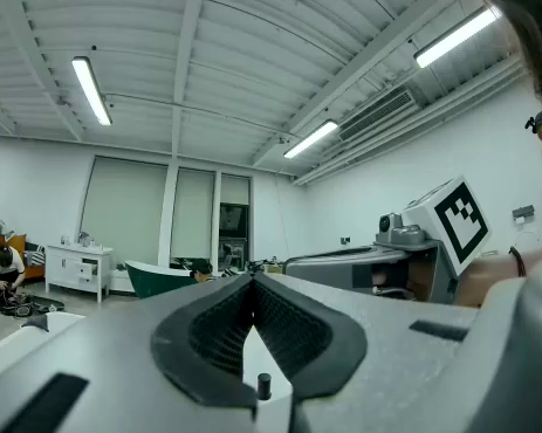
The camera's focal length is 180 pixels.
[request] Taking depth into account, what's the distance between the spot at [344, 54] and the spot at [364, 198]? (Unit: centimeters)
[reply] The distance is about 245.7 centimeters.
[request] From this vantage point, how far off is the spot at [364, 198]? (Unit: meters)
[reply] It's roughly 3.182 meters from the lens.
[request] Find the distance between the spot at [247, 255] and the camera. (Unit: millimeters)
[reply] About 3845 millimeters.
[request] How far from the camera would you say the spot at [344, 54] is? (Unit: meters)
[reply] Looks like 1.364 meters.
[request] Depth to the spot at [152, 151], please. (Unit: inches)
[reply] It's roughly 108.4 inches from the lens.
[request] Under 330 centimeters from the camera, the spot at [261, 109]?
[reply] yes
